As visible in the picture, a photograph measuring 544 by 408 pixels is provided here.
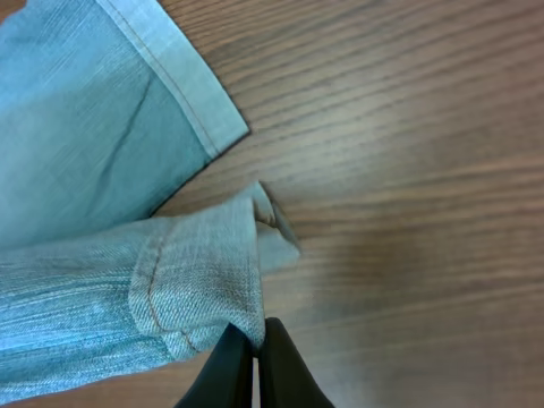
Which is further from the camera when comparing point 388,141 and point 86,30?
point 86,30

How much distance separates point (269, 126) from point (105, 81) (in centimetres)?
13.5

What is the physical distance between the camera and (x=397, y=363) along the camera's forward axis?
247mm

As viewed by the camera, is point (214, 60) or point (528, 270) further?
point (214, 60)

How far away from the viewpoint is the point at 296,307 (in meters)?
0.26

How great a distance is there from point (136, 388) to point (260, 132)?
22.0 cm

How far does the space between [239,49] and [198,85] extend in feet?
0.13

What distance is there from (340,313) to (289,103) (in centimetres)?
14.7

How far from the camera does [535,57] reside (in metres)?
0.22

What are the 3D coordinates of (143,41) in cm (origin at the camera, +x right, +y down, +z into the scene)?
(-9.7, -12.2, 27.0)

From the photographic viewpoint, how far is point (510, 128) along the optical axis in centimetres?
22.8

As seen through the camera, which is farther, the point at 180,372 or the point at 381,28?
the point at 180,372

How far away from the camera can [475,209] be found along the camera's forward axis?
234 millimetres

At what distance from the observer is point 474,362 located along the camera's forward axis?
238mm

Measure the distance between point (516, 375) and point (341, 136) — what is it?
0.607ft

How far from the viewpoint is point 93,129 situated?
0.922ft

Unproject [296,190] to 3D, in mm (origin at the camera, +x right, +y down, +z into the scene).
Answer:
(16, -9, 254)

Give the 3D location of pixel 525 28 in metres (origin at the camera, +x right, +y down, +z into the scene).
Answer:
(0.151, -0.105, 0.224)

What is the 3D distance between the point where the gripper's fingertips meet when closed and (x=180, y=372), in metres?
0.21

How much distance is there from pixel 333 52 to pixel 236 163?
9.9cm

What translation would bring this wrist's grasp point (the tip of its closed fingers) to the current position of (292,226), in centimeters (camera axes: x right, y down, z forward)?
(1.9, -1.9, 16.0)

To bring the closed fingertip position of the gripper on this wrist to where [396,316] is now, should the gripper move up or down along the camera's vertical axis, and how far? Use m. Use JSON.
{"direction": "down", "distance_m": 0.040}

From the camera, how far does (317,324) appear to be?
25.5 centimetres

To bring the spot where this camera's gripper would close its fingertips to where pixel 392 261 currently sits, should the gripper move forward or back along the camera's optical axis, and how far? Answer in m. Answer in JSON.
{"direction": "forward", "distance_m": 0.149}

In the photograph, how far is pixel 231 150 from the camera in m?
0.26
